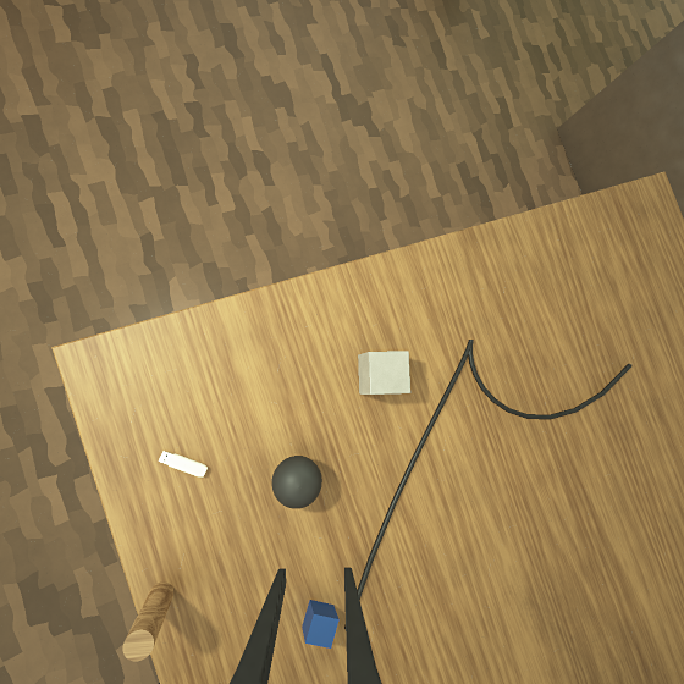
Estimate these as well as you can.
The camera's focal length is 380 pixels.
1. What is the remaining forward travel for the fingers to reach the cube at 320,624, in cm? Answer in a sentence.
Along the gripper's pointing direction, the cube at 320,624 lies ahead of the fingertips by 24.0 cm.
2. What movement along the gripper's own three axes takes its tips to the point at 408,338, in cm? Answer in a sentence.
Getting the fingertips onto the point at 408,338 requires moving 10.6 cm right, 8.2 cm up and 35.4 cm forward.
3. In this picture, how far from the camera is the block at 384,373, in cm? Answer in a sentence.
The camera sees the block at 384,373 at a depth of 45.0 cm.
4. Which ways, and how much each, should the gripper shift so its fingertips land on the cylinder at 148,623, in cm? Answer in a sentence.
In the tool frame, the cylinder at 148,623 is offset from the fingertips by 16.0 cm left, 16.3 cm down and 17.1 cm forward.
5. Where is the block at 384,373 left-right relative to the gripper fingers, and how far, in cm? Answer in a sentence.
The off-center distance of the block at 384,373 from the gripper centerline is 6.5 cm right.
